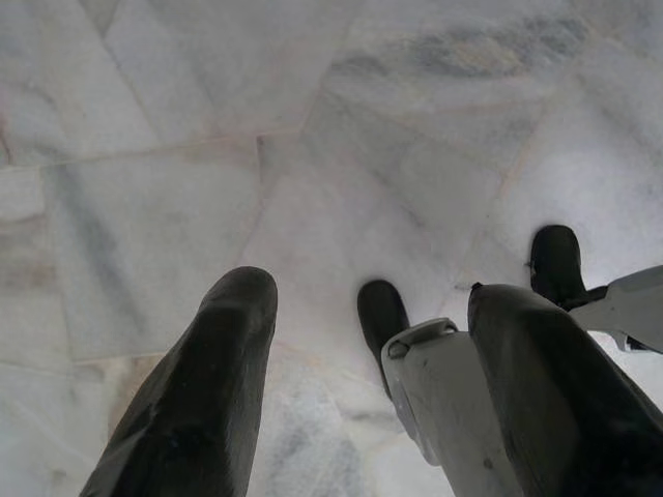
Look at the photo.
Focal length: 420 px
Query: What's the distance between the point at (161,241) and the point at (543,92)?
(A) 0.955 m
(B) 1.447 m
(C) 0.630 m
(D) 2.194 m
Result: C
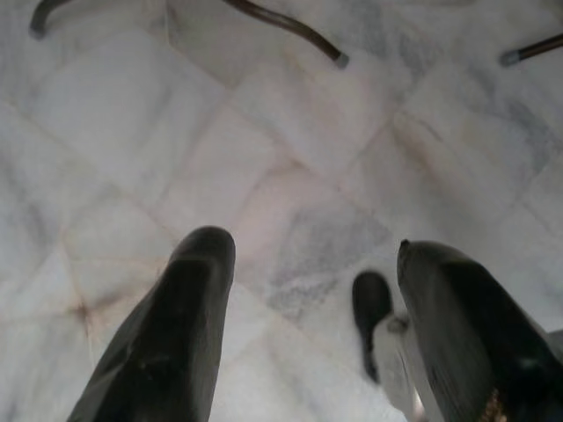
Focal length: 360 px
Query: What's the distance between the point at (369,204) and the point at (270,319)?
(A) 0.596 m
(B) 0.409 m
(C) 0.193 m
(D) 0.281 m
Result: D
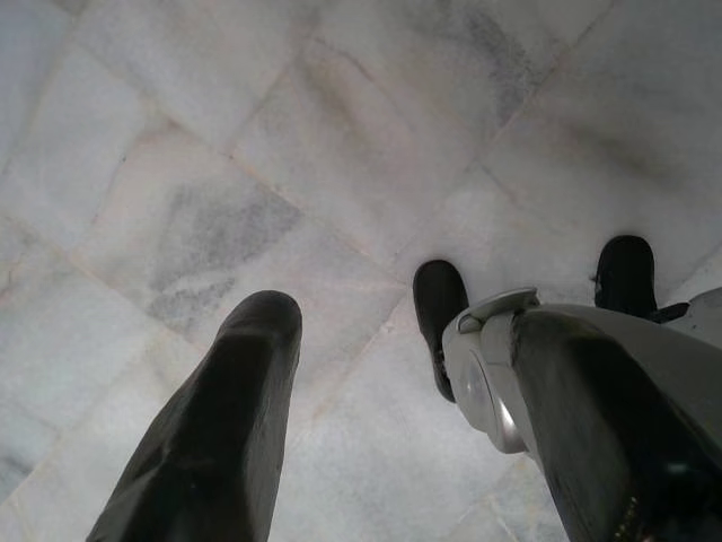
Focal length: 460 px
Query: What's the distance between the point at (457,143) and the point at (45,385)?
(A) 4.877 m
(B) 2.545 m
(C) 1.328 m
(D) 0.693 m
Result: D
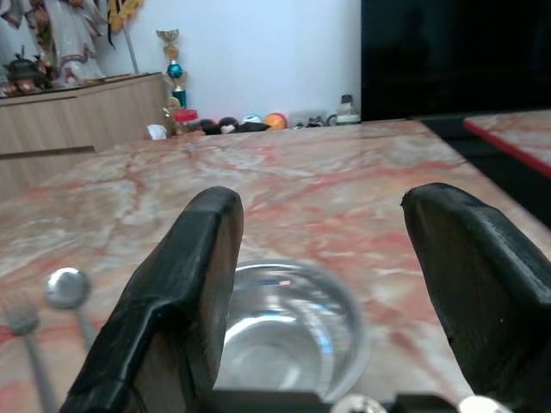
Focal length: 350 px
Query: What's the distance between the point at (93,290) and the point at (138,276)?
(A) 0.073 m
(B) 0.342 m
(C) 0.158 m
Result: B
